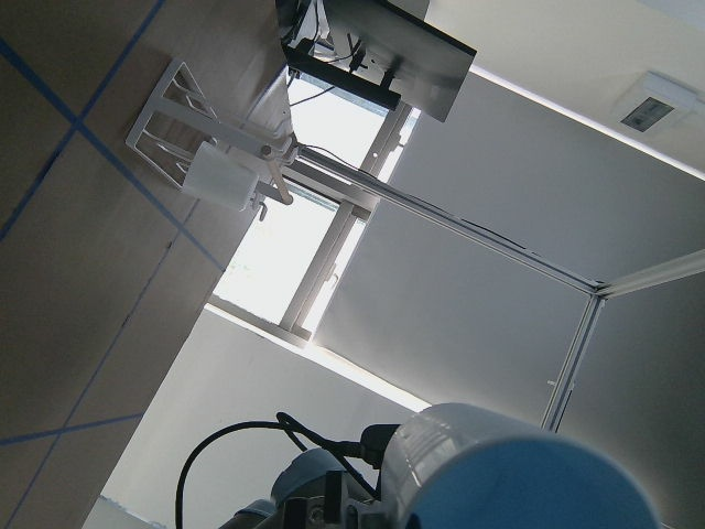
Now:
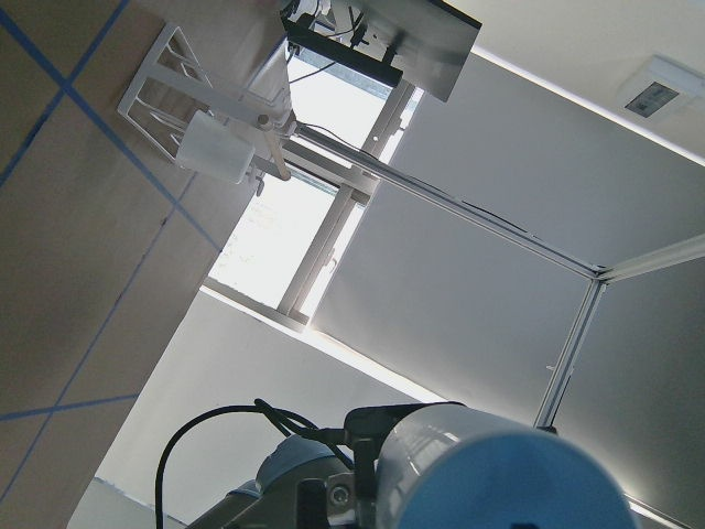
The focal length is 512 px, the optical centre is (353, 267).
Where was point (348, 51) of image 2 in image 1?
[347, 76]
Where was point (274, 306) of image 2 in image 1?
[277, 322]
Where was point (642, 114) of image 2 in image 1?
[638, 128]
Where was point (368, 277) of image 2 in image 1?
[369, 292]
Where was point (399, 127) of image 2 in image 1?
[398, 143]
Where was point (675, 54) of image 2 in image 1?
[669, 70]
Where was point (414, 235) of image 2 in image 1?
[415, 250]
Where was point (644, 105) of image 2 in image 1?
[640, 119]
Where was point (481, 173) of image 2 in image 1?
[481, 188]
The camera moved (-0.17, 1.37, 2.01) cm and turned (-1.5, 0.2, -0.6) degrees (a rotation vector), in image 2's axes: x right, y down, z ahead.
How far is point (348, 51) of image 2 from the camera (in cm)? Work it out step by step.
In image 1: (347, 76)
Lens distortion: small
Without the rotation = (347, 76) rotated by (1.5, -0.2, 0.6) degrees = (347, 61)
Shift in y = 61 - 51 = 10 px
Pixels from centre = 61 - 267 = -206 px
Depth = (focal length × move down - pixels from centre × move ahead) / shift = (512 × 1.37 - (-206) × 2.01) / 10 = (701.44 - (-414.06)) / 10 = 1115.5 / 10 = 111.5 cm
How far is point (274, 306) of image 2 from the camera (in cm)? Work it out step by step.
In image 1: (277, 322)
Lens distortion: small
Without the rotation = (277, 322) rotated by (1.5, -0.2, 0.6) degrees = (275, 308)
Shift in y = 308 - 306 = 2 px, too small to triangulate
Depth ≈ 274.2 cm
